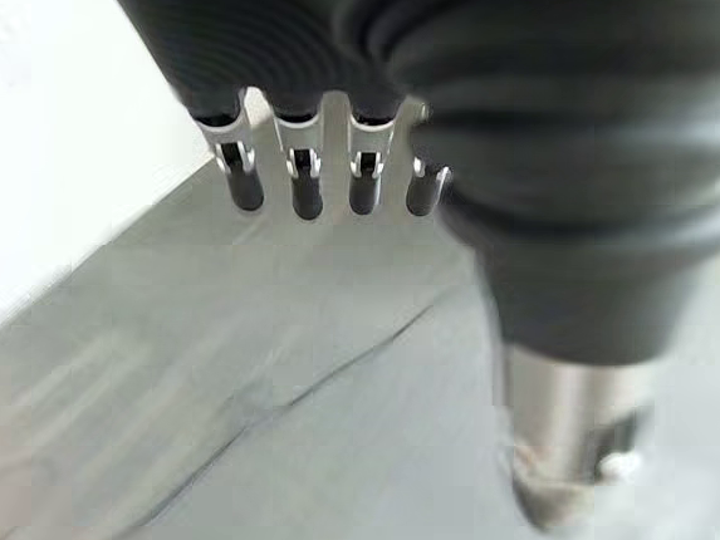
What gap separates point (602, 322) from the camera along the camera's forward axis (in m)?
0.114

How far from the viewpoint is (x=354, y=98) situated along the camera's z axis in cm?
7.7

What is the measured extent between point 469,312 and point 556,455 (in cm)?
83.9

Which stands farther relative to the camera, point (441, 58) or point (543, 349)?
point (543, 349)

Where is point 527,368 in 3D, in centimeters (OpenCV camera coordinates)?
(6.0, 3.6, 14.0)

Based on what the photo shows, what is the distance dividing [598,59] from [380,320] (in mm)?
946

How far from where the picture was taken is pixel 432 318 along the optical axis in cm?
97.4

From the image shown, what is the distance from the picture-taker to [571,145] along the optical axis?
5.2 cm

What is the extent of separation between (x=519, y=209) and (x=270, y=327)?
3.105 ft

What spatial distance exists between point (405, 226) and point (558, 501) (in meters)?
1.032

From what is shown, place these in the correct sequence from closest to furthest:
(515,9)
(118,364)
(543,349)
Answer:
(515,9) → (543,349) → (118,364)

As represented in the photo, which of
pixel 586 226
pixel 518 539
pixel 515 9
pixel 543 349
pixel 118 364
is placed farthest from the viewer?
pixel 118 364

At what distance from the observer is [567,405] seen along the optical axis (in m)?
0.141

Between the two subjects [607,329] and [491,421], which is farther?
[491,421]

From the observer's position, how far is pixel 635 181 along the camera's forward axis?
0.055 m

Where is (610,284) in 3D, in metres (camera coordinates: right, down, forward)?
(0.065, 0.004, 0.102)

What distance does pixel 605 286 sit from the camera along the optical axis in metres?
0.103

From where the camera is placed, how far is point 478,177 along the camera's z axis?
0.213 ft

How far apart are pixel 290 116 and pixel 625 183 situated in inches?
4.14

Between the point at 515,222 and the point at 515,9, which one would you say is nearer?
the point at 515,9

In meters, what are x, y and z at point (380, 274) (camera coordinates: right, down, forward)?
(0.055, 0.013, 1.078)

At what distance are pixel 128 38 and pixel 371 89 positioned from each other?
140.8 cm

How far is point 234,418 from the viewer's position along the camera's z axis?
82.0cm
